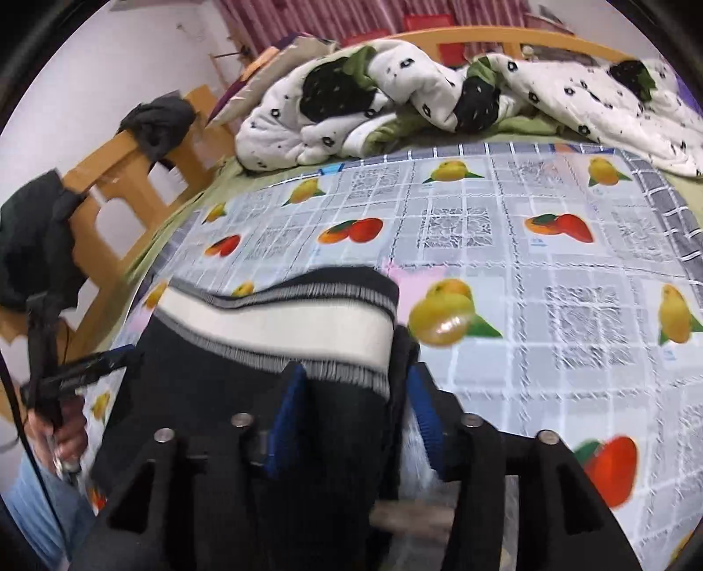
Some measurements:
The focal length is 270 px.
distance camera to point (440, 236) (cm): 26.7
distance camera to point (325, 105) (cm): 42.0
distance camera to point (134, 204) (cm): 59.2
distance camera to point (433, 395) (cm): 9.8
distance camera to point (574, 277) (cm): 18.3
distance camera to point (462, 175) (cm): 32.8
